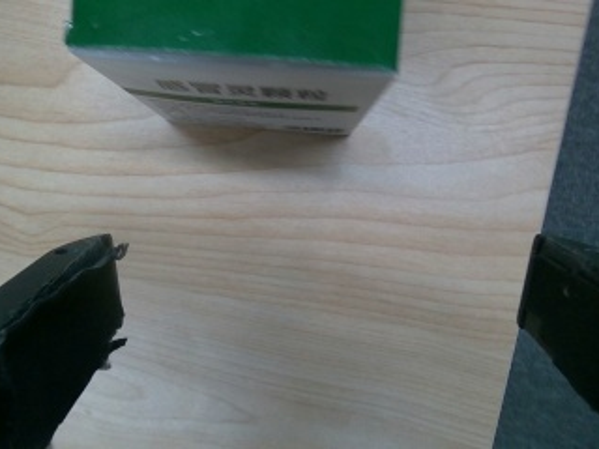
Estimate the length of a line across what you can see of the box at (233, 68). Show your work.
True size ≈ 7.2 cm
Edges: (94, 68), (395, 68)
Size in pixels = 395 - 94 = 301 px
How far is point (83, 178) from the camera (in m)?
0.167
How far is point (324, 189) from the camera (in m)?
0.165
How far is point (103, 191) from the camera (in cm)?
16.7
